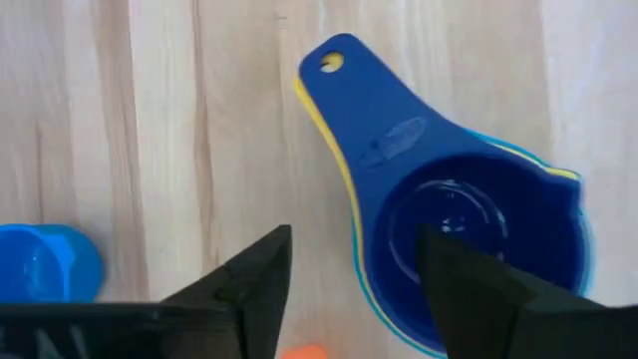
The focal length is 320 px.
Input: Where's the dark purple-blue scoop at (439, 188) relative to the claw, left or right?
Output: right
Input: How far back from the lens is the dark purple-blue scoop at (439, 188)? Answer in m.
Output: 0.145 metres
